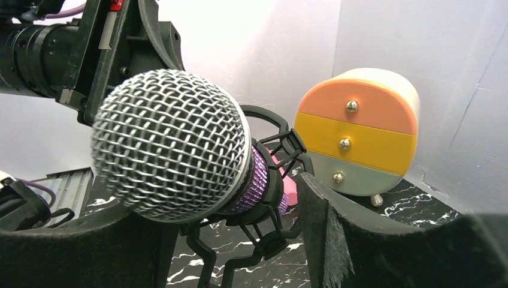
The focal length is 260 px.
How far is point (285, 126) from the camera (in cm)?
16.7
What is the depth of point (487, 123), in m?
0.481
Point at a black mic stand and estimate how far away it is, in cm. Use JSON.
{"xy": [272, 243], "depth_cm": 15.4}
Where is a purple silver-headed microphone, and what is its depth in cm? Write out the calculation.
Pixel: (180, 165)
Endpoints: (93, 158), (249, 134)
Span in the image = √((249 - 93)² + (158 - 134)²) = 158 px
Physical span ≈ 4.7 cm
Distance from the camera = focal length × physical span / span in the image = 260 × 4.7 / 158 = 7.7 cm
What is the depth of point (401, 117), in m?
0.433
